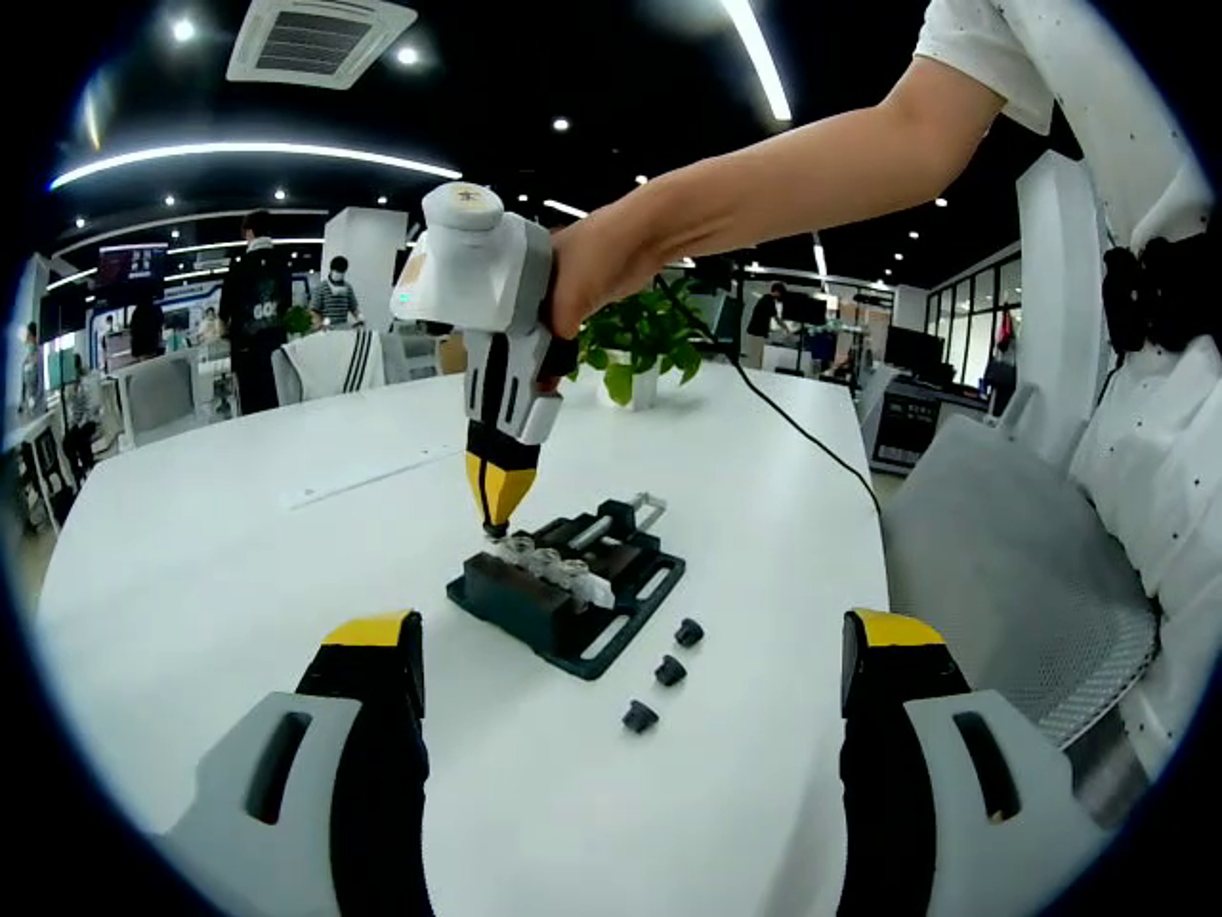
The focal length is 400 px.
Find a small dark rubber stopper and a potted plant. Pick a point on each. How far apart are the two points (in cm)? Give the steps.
Small dark rubber stopper: pixel (638, 717), depth ≈ 18.2 cm
Potted plant: pixel (638, 339), depth ≈ 82.7 cm
Gap in the image plane ≈ 36.6 cm
Depth gap = 82.7 - 18.2 = 64.5 cm
Total distance = sqrt(gap in the image plane^2 + depth gap^2) = sqrt(36.6^2 + 64.5^2) = 74.2 cm
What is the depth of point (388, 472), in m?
0.478
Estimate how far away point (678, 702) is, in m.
0.204
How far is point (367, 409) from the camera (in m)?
0.778
